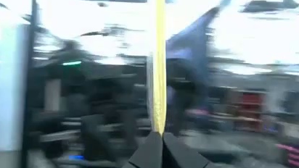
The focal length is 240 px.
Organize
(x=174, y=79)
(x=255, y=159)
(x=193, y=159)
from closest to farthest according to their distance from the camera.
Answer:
(x=193, y=159)
(x=174, y=79)
(x=255, y=159)

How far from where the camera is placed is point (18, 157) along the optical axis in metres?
0.571

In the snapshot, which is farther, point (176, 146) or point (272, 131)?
point (272, 131)

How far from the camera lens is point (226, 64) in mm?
4238

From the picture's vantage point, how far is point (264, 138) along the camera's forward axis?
14.311 feet

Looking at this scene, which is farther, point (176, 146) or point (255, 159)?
point (255, 159)

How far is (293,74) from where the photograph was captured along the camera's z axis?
4305 mm

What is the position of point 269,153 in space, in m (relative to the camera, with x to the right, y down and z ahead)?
(2.186, 1.280, 4.298)

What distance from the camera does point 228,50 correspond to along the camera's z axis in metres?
4.190

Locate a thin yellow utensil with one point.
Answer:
(159, 56)

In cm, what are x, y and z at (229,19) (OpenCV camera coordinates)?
(134.7, -107.6, 412.6)

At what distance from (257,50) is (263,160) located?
195.1 centimetres

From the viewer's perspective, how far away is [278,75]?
4.319 metres

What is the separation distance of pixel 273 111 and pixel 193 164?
4.851 m

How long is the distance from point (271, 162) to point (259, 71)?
1.694 m

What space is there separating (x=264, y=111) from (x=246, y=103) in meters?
0.361

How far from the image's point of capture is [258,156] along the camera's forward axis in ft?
13.763

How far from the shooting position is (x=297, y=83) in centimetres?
432.8
